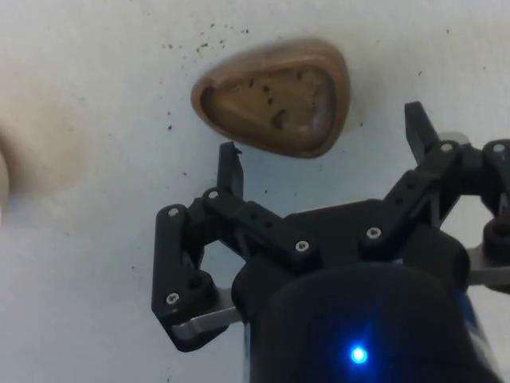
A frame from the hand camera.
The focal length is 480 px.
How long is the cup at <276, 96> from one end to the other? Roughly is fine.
I make the cup at <276, 96> about 4 in.
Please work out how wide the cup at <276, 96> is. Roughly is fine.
3 in or so.
